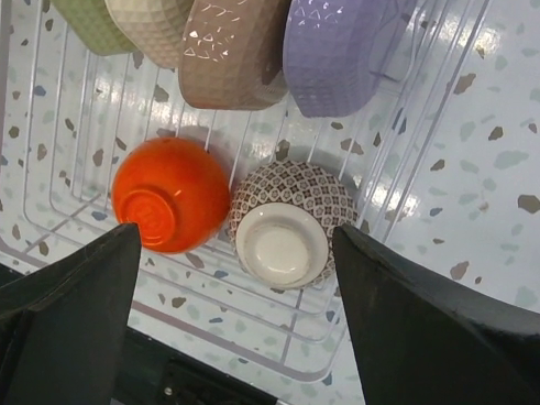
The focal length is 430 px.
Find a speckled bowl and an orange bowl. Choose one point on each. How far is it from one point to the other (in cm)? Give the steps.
Speckled bowl: at (299, 184), depth ~ 33.8 cm
Orange bowl: at (169, 186), depth ~ 35.5 cm
Difference across the image ~ 10.4 cm
Depth difference = 35.5 - 33.8 = 1.7 cm
Total distance = sqrt(difference across the image**2 + depth difference**2) = sqrt(10.4**2 + 1.7**2) = 10.5 cm
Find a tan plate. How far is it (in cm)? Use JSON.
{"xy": [233, 35], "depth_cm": 21.9}
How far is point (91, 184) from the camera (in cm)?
46.7
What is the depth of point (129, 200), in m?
0.362
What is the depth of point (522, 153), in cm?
34.1
